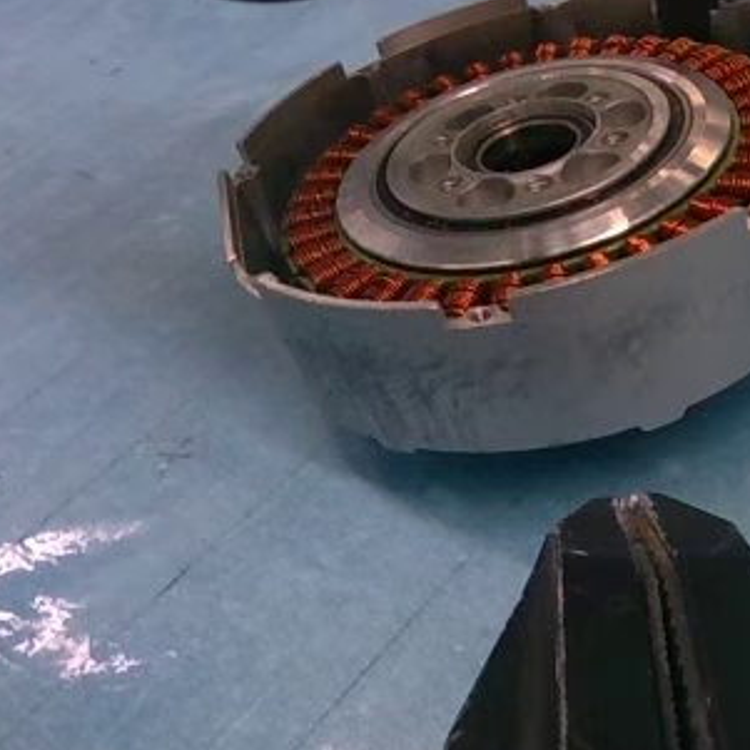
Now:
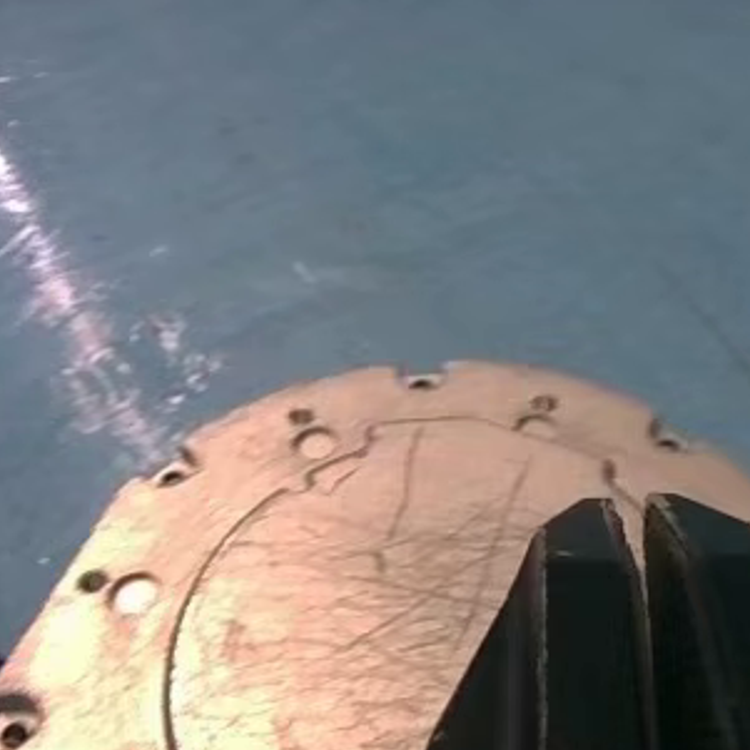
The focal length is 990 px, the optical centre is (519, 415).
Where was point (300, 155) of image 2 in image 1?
[145, 60]
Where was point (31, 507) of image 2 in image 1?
[12, 301]
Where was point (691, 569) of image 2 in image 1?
on the gripper
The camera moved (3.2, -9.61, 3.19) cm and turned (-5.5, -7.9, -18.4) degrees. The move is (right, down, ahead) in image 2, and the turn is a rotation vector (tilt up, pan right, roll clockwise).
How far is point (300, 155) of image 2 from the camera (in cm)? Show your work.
Match in image 1: (145, 60)
Lens distortion: small
With the camera's turn undone = (145, 60) rotated by (5.5, 7.9, 18.4) degrees = (424, -117)
Disparity in y = -117 - 155 = -272 px
Pixels from centre = -117 - 415 = -532 px
Depth = (focal length * move down - pixels from centre * move ahead) / disparity = (990 * (-9.61) - (-532) * 3.19) / (-272) = (-9513.9 - (-1697.08)) / (-272) = -7816.82 / (-272) = 28.7 cm
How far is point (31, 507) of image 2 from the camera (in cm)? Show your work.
Match in image 1: (12, 301)
Lens distortion: small
With the camera's turn undone = (12, 301) rotated by (5.5, 7.9, 18.4) degrees = (236, 85)
Disparity in y = 85 - 507 = -422 px
Pixels from centre = 85 - 415 = -330 px
Depth = (focal length * move down - pixels from centre * move ahead) / disparity = (990 * (-9.61) - (-330) * 3.19) / (-422) = (-9513.9 - (-1052.7)) / (-422) = -8461.2 / (-422) = 20.1 cm
